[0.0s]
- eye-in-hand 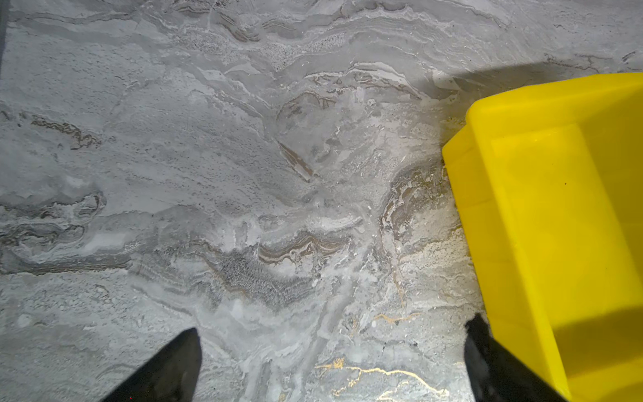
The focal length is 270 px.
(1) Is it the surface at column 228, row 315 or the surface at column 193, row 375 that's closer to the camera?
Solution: The surface at column 193, row 375
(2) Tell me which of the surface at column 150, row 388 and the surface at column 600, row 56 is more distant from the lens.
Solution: The surface at column 600, row 56
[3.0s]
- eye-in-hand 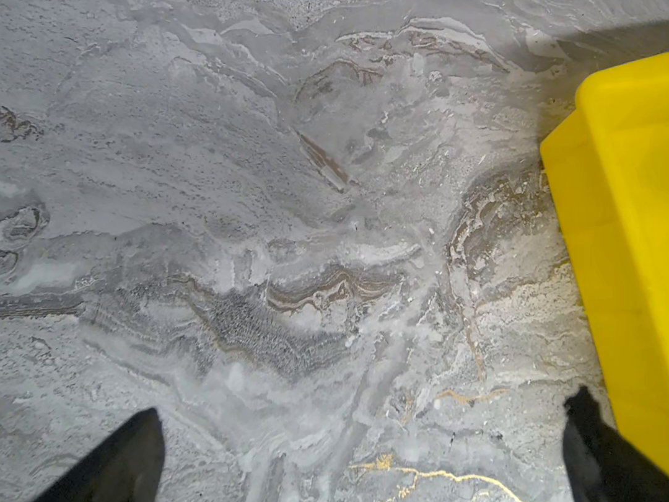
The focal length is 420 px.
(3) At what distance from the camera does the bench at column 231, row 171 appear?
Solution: 0.291 m
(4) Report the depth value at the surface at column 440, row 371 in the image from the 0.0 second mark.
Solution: 0.242 m
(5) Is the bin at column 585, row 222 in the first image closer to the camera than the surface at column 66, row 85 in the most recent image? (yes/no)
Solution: Yes
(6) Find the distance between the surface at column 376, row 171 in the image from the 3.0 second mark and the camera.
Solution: 0.283 m
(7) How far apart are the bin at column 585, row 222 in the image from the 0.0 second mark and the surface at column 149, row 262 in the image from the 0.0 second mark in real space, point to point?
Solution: 0.430 m
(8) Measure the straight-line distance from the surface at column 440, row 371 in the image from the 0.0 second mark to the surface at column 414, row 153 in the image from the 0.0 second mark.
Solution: 0.194 m
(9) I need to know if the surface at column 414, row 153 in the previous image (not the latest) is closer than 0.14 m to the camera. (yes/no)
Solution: No
